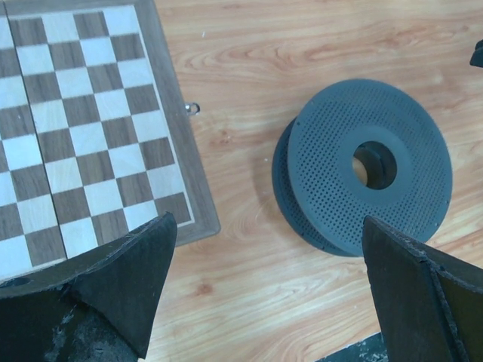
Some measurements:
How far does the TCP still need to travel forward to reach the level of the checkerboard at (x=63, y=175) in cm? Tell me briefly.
Approximately 12.1 centimetres.
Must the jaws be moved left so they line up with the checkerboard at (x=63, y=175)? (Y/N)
Y
